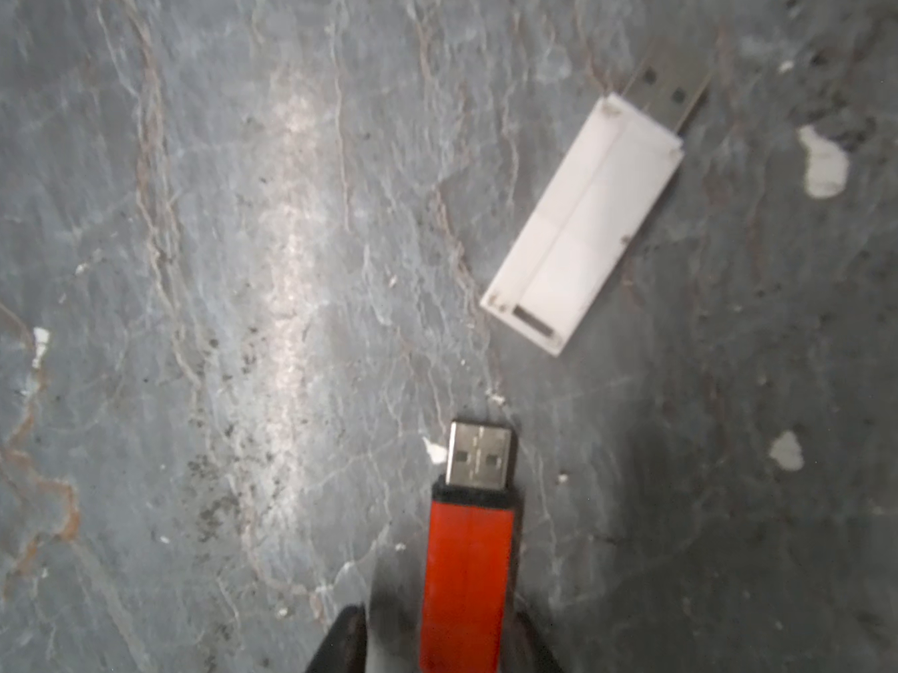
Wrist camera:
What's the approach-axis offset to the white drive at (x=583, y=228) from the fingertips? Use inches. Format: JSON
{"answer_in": 0.9}
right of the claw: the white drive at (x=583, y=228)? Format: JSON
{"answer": true}
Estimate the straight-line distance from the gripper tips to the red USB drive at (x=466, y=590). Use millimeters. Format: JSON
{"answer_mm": 12}
